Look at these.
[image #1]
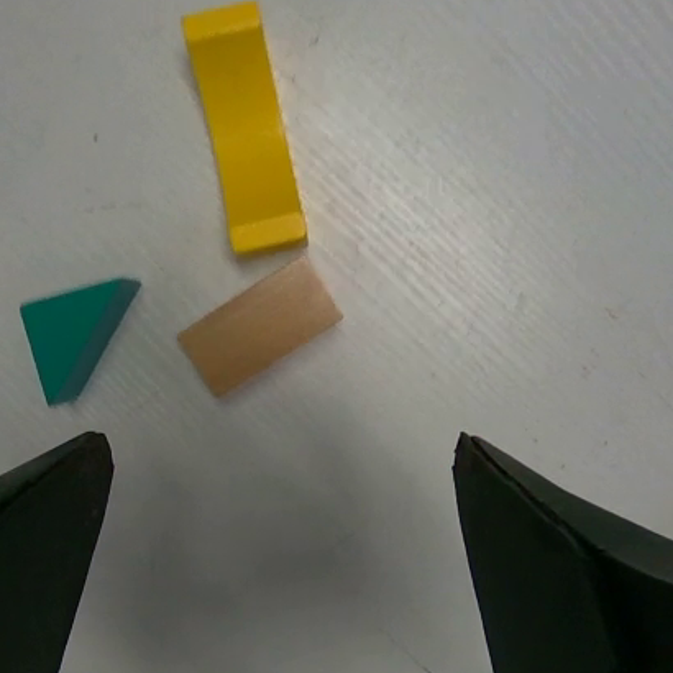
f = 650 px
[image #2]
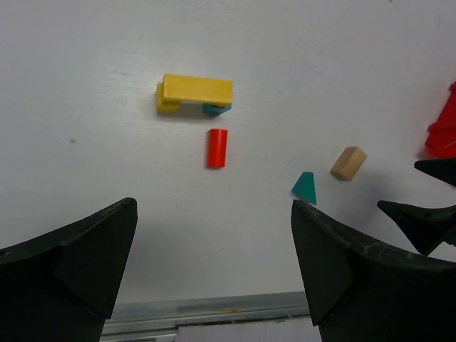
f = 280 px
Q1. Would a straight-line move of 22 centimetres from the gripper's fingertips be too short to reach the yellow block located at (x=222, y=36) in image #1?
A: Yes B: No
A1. B

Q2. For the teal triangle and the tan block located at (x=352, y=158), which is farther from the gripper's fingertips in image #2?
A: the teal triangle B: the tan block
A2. B

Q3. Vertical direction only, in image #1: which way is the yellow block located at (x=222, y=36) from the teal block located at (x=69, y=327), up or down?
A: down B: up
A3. B

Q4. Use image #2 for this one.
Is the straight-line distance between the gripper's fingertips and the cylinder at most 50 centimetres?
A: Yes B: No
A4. A

